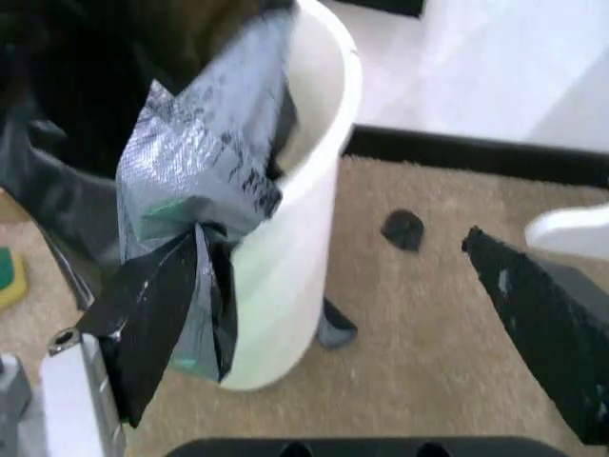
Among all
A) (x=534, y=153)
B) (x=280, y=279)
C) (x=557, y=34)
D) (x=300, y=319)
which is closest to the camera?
(x=280, y=279)

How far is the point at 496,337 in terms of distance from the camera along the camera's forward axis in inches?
15.87

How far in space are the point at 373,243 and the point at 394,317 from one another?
9.7cm

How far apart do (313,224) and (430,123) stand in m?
0.371

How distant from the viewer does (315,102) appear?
30.2cm

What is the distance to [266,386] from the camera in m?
0.389

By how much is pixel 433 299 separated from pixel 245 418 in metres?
0.278

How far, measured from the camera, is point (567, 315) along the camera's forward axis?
7.6cm

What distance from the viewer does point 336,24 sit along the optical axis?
264 mm

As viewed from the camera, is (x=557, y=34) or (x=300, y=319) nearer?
(x=300, y=319)

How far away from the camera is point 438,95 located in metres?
0.479

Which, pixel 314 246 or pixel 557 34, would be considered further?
pixel 557 34

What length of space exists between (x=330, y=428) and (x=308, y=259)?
0.631ft

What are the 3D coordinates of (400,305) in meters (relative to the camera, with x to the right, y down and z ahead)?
(0.139, 0.079, 0.433)

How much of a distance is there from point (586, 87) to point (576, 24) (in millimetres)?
80

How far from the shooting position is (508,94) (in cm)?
45.4

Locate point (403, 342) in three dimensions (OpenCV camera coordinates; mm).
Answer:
(135, 111, 407)

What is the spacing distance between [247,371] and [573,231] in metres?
0.466

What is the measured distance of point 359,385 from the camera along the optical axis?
1.259ft

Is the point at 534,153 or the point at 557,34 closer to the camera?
the point at 557,34

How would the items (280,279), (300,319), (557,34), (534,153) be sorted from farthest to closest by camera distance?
1. (534,153)
2. (557,34)
3. (300,319)
4. (280,279)

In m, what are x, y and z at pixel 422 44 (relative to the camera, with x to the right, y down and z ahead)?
(0.174, -0.198, 0.439)

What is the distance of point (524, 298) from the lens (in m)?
0.089
